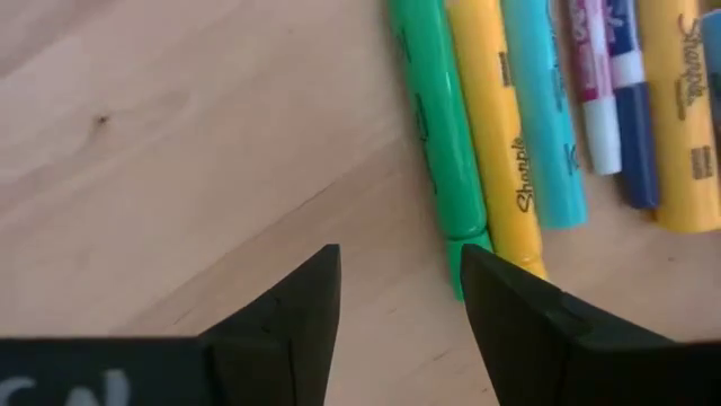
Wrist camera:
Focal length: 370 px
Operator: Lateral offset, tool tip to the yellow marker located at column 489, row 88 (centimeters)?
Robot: right by 3.5
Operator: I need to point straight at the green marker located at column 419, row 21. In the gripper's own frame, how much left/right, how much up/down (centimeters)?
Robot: right by 1.0, up by 7.0
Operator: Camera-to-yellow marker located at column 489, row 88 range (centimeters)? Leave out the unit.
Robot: 12.7
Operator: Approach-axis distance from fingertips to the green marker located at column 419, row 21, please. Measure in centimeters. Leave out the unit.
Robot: 4.2
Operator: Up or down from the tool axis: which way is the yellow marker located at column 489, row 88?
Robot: up
